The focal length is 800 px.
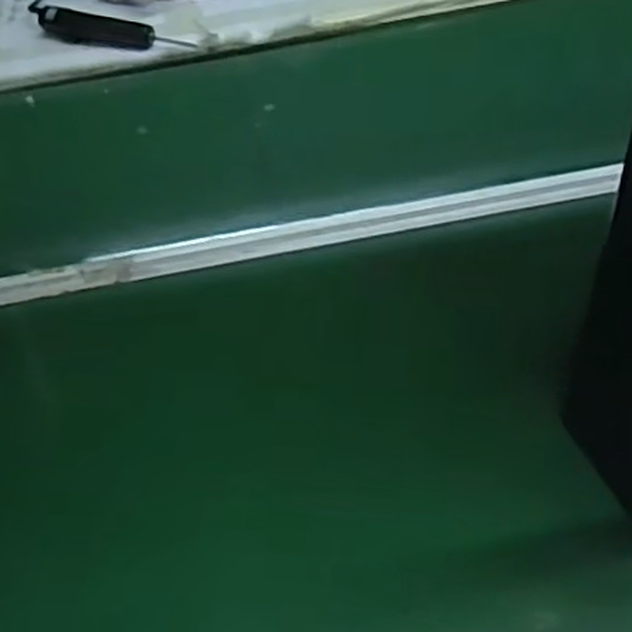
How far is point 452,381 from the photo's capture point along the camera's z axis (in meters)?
0.794

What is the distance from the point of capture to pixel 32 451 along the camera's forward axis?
72.4 centimetres

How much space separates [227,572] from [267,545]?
0.153 feet

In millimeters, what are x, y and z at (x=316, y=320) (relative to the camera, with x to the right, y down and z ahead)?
(-4, 3, 808)

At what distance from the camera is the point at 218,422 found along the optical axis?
807mm

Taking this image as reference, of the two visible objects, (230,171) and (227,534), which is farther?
(230,171)

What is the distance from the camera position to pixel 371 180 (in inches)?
35.60

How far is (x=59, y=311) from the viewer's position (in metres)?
0.744

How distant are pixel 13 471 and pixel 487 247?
0.482 meters

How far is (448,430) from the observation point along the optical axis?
0.797 meters

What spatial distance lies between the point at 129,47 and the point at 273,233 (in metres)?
0.462

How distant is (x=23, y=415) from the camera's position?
0.722 m

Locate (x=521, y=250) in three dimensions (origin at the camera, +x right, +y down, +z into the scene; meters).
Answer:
(0.182, -0.061, 0.754)

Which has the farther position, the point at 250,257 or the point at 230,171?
the point at 230,171

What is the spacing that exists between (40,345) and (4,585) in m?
0.214

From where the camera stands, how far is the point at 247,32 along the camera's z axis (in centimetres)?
108.0

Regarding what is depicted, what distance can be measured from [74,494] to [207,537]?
13.8 centimetres

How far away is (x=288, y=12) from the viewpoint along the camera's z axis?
1.121m

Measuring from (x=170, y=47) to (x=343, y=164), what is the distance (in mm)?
331

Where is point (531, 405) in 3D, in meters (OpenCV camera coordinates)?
(0.191, 0.080, 0.766)
